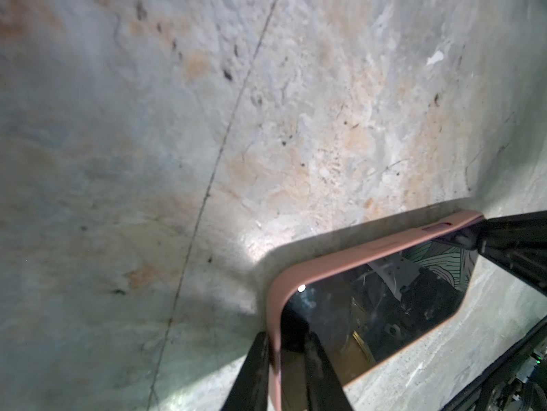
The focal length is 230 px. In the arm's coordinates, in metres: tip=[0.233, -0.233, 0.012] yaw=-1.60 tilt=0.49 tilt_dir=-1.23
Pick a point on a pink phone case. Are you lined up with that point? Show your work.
Pink phone case: pixel (352, 252)
Going straight down, the gripper lands at: (283, 345)
Gap right in the picture ≈ 0.033 m
Gap up in the picture ≈ 0.031 m
Picture right, in the arm's axes = (cos(yaw), sin(yaw)) = (cos(-1.60), sin(-1.60)) = (-0.029, -1.000)
Picture up, in the arm's axes = (-sin(yaw), cos(yaw)) = (1.000, -0.029)
Move = gap right × picture right + gap up × picture up = 0.033 × (-0.029, -1.000) + 0.031 × (1.000, -0.029) = (0.030, -0.034) m
New position = tip + move = (0.233, -0.233) + (0.030, -0.034) = (0.263, -0.267) m
Length of the move = √(0.030² + (-0.034)²) = 0.045 m
Lined up (within 0.02 m)? 0.045 ≥ 0.02, so no
